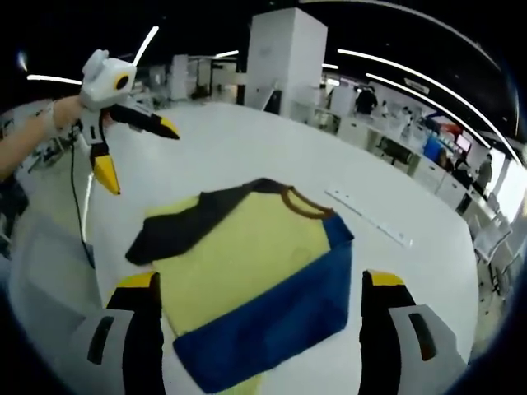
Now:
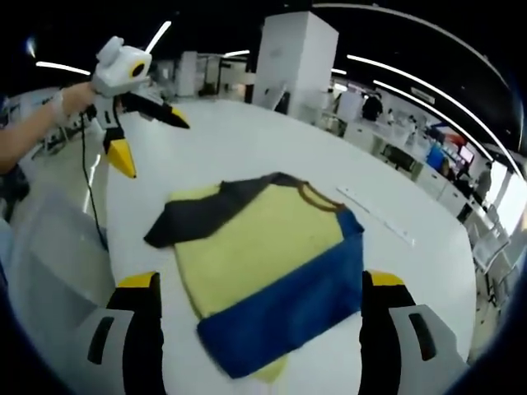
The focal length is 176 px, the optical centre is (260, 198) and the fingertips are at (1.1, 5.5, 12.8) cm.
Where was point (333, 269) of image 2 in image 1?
[317, 283]
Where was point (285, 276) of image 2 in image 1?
[265, 292]
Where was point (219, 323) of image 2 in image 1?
[193, 341]
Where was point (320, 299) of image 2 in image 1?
[299, 318]
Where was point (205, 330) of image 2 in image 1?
[180, 347]
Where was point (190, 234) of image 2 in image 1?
[168, 250]
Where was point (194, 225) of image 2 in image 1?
[172, 240]
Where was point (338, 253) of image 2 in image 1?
[323, 264]
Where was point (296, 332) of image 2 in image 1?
[270, 352]
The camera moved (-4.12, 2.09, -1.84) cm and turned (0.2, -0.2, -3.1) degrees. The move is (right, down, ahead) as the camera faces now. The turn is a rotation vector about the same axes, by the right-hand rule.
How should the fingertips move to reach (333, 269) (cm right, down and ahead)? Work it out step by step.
In image 1: (317, 283)
Lens distortion: too large to triangulate
Depth by eye ≈ 25.2 cm
Right of the camera ≈ 11.9 cm
Down from the camera ≈ 11.5 cm
From the fingertips = (right, down, depth) - fingertips = (11.9, 11.5, 25.2) - (1.1, 5.5, 12.8) = (10.8, 6.0, 12.4) cm
Between the fingers? no
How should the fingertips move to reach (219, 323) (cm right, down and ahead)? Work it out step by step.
In image 1: (193, 341)
Lens distortion: too large to triangulate
Depth by eye ≈ 16.5 cm
Right of the camera ≈ -4.8 cm
Down from the camera ≈ 14.7 cm
From the fingertips = (right, down, depth) - fingertips = (-4.8, 14.7, 16.5) - (1.1, 5.5, 12.8) = (-5.9, 9.2, 3.7) cm
Between the fingers? no
